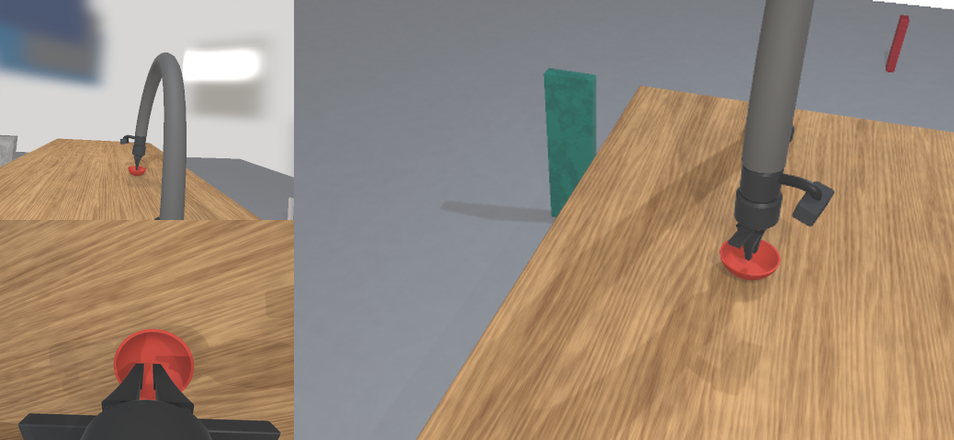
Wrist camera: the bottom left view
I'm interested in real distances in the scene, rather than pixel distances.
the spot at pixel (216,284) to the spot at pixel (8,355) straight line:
27.9 cm
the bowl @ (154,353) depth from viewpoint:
13.3 cm
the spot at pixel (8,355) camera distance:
15.2 cm
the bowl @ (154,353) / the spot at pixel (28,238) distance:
18.8 cm
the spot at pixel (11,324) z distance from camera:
14.1 cm
